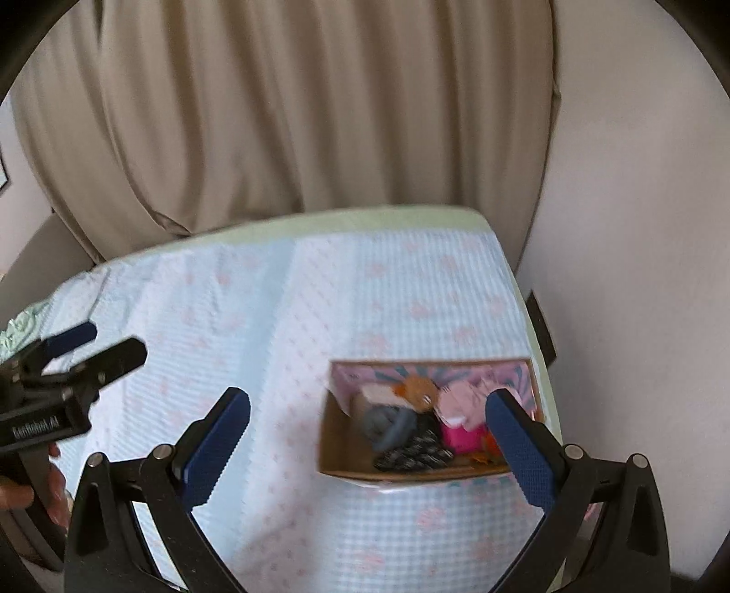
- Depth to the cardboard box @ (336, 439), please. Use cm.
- Maybe 38.0 cm.
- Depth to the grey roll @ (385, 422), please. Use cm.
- Maybe 38.2 cm.
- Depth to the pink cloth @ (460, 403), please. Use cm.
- Maybe 38.4 cm.
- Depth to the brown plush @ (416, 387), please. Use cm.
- Maybe 40.9 cm.
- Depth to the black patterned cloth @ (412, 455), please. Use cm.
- Maybe 35.4 cm.
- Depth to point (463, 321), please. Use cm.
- Maybe 53.6 cm.
